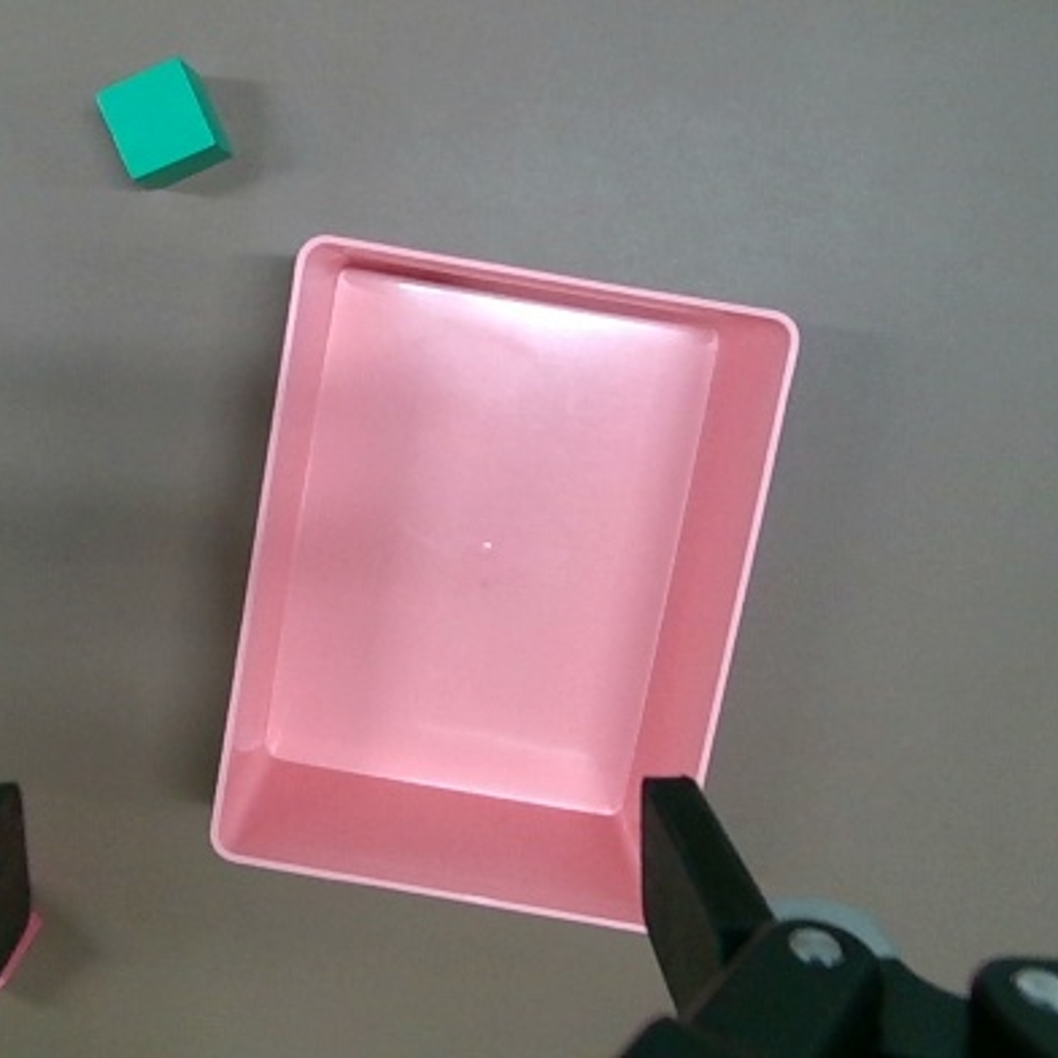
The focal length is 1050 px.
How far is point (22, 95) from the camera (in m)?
0.588
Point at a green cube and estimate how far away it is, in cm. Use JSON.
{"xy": [160, 114], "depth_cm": 54.0}
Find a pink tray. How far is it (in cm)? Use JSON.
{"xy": [519, 462], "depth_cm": 60.2}
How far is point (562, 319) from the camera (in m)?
0.590
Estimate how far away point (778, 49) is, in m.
0.570
